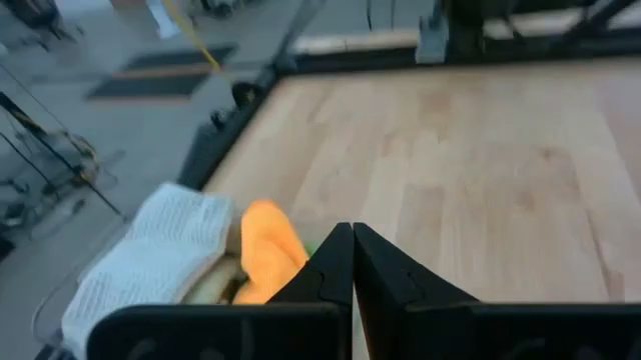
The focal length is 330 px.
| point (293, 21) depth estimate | 334 cm |
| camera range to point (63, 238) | 182 cm |
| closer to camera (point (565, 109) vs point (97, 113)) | point (565, 109) |
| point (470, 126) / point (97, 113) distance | 340 cm |
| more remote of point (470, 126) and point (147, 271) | point (470, 126) |
